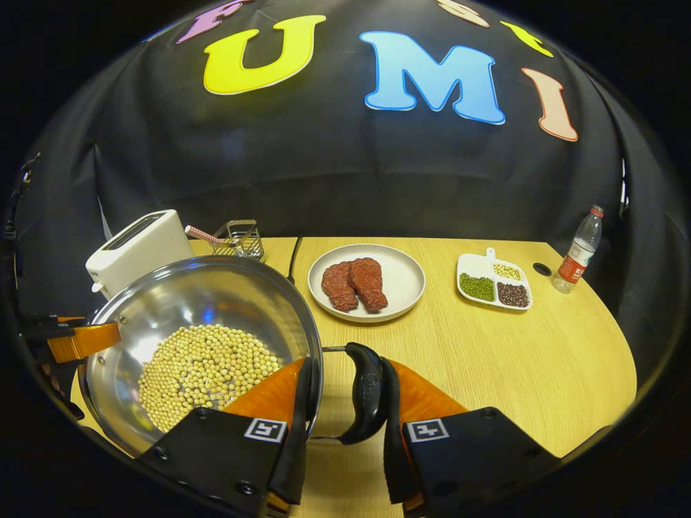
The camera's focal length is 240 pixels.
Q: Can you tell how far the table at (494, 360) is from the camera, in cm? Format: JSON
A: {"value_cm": 25.2}
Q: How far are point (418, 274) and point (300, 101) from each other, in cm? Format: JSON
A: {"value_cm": 49.9}
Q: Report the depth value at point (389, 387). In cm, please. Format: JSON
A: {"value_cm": 9.6}
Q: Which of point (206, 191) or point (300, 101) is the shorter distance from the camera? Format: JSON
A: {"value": "point (300, 101)"}
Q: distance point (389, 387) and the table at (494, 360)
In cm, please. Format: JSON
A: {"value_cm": 26.6}
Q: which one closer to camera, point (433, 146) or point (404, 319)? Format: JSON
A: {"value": "point (404, 319)"}
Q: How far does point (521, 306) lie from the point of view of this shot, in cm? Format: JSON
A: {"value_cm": 31.6}
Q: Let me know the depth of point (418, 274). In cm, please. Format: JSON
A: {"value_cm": 40.8}
